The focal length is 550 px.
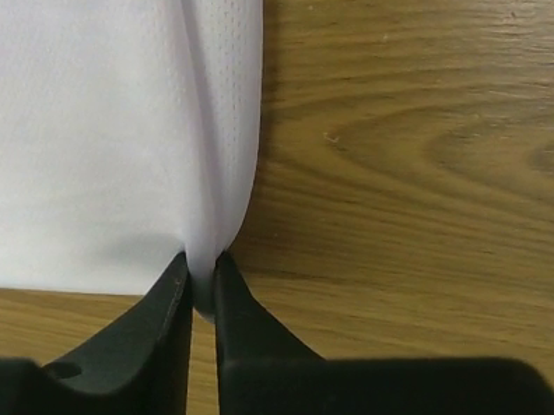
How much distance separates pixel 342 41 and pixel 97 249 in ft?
0.271

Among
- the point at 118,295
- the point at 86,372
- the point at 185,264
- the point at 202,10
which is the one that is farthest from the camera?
the point at 118,295

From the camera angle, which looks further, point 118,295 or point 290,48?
point 118,295

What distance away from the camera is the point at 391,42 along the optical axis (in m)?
0.102

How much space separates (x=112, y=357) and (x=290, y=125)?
62 mm

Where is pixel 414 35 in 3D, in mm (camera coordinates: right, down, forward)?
(25, -31, 101)

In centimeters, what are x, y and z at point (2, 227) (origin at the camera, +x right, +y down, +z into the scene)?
(-7.3, 0.5, 13.9)

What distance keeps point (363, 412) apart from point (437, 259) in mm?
108

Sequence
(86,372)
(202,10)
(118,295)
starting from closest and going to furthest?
(86,372) → (202,10) → (118,295)

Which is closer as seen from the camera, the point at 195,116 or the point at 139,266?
the point at 195,116

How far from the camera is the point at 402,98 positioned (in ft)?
0.360

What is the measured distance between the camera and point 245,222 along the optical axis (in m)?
0.140

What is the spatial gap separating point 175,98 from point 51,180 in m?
0.042

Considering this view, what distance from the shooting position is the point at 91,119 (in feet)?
0.374

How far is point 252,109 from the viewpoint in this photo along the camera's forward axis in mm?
112

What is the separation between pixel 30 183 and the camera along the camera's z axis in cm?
12.8

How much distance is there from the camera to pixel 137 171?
0.122 meters

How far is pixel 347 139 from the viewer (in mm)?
118

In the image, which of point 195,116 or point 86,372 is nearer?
point 86,372

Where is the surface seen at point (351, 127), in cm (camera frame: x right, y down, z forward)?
(1.5, -1.7, 11.6)

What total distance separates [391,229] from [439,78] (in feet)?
0.132

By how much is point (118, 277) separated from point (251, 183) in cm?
5.2

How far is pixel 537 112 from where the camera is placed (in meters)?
0.107
